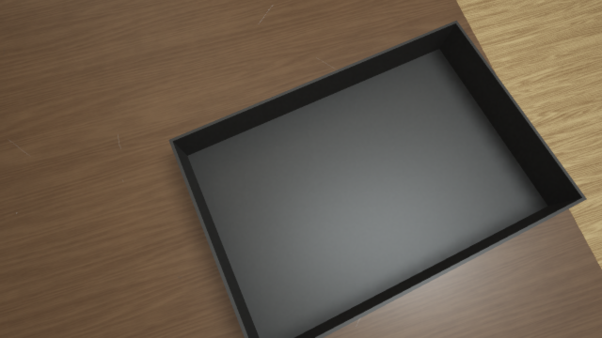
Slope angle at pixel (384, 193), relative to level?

Approximately 0°.

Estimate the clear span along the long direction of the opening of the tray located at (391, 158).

Approximately 32.8cm.

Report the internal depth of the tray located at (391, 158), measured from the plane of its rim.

Approximately 4.5cm.

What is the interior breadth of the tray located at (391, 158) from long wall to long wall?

Approximately 21.7cm.

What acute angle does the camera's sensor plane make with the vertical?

Approximately 74°.

